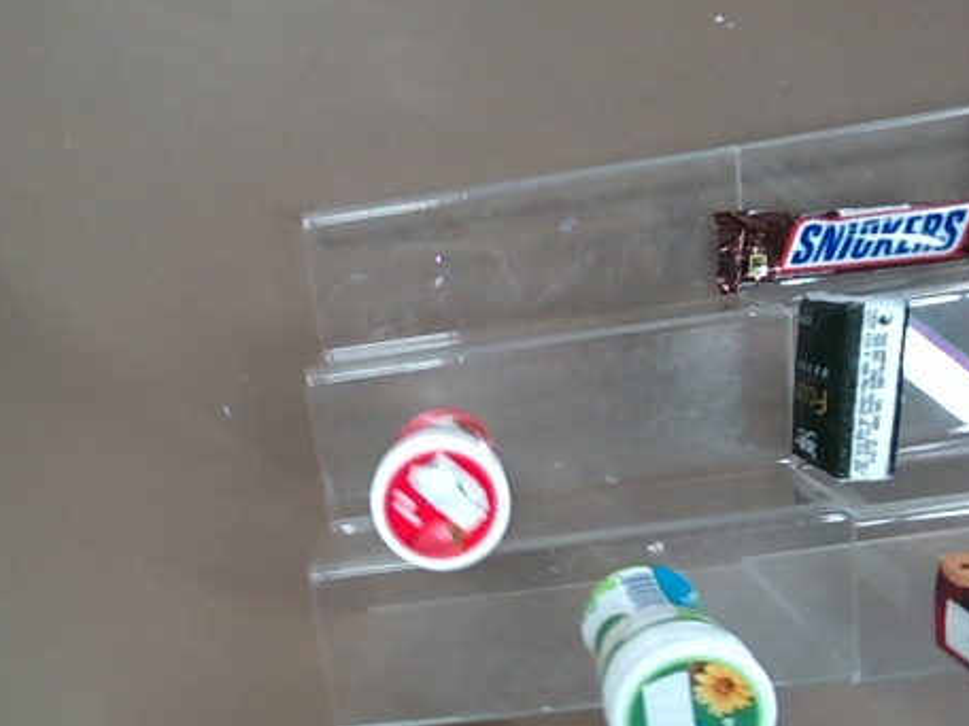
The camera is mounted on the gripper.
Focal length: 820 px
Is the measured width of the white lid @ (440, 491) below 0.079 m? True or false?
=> true
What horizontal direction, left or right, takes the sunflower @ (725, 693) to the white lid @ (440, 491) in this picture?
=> left
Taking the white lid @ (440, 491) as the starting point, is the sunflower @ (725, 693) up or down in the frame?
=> down
